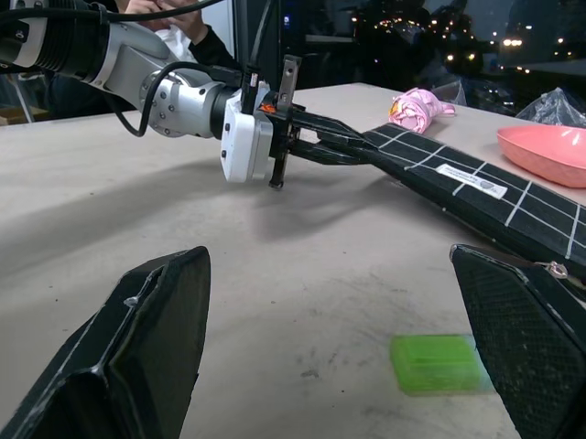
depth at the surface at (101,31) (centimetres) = 27.6
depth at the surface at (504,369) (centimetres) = 7.7
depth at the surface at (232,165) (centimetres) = 25.0
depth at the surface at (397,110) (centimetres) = 50.1
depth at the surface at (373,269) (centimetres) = 24.8
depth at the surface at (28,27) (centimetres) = 24.5
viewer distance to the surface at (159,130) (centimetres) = 32.2
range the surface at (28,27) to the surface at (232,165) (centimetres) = 17.1
